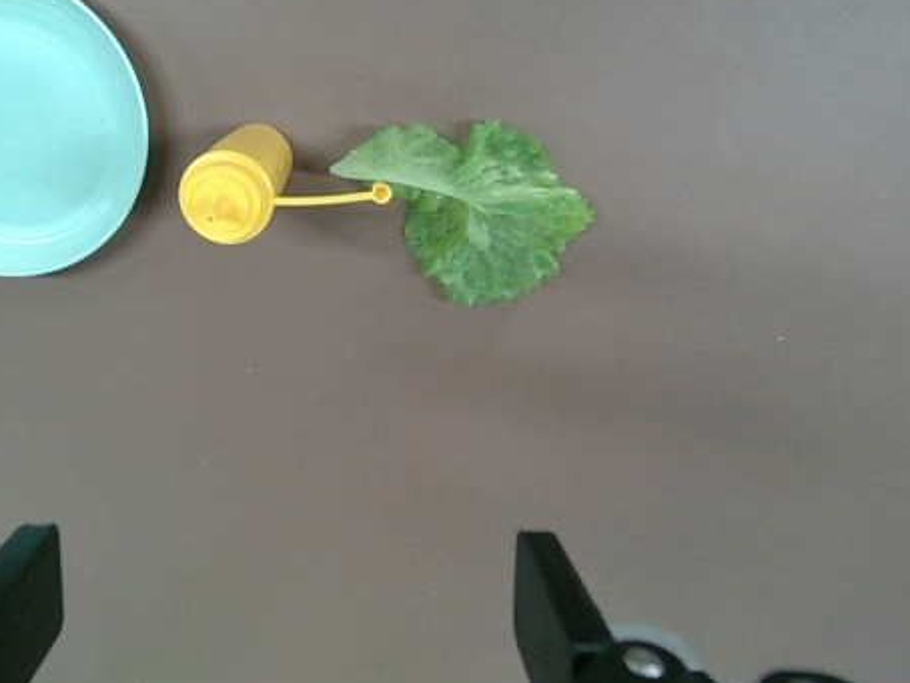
Query: Tell me the along-axis distance from the gripper's tips to the yellow squeeze bottle.
Options: 681 millimeters | 322 millimeters | 468 millimeters | 221 millimeters
Result: 221 millimeters
Query: vertical distance from gripper axis to the leaf (gripper frame)?
Options: up: 47 millimeters | down: 47 millimeters
Result: up: 47 millimeters
Query: Which way and how far, horizontally and vertically, to line the fingers up with the yellow squeeze bottle?
Options: right: 42 millimeters / down: 72 millimeters | left: 42 millimeters / down: 72 millimeters | left: 42 millimeters / up: 72 millimeters | right: 42 millimeters / up: 72 millimeters
Result: left: 42 millimeters / up: 72 millimeters
